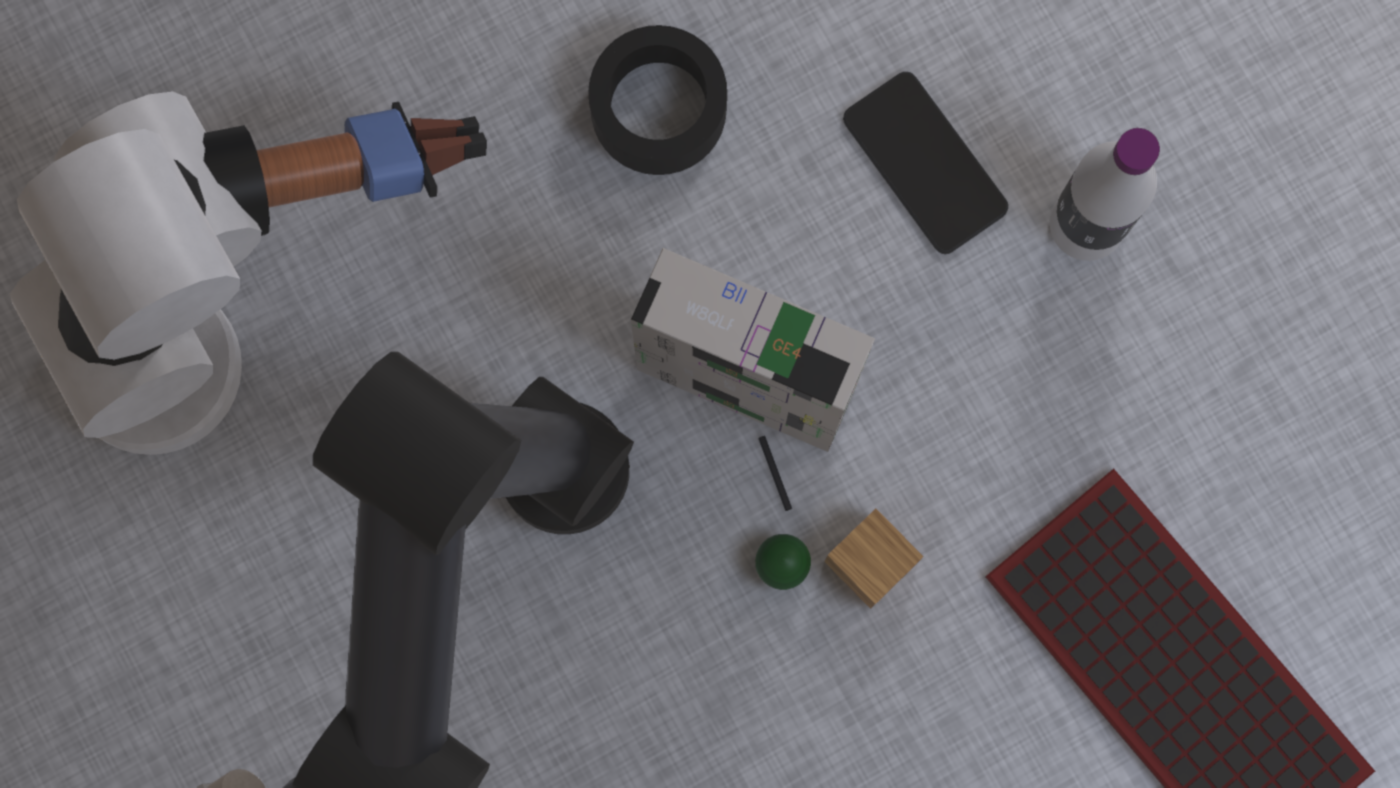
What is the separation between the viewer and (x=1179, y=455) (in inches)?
77.06

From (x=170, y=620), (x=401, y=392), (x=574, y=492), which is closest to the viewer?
(x=401, y=392)

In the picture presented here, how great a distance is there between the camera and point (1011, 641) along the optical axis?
1934 mm

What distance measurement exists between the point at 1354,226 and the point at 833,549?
0.494 m

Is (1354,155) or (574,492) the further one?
(1354,155)

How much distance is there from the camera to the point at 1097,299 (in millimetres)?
1977

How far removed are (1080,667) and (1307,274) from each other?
0.362 metres

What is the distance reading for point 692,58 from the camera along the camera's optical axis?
77.09 inches

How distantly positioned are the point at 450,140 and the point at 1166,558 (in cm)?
62.9

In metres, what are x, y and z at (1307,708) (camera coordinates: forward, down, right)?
(1.912, 0.239, 0.461)

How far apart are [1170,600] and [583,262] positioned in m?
0.525

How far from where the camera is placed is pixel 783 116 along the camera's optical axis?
2000 millimetres

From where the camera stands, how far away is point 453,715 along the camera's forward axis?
1.924 m

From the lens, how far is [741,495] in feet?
6.403

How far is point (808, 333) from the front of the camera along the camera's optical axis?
1758 mm

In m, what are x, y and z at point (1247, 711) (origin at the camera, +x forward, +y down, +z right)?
(1.912, 0.241, 0.416)
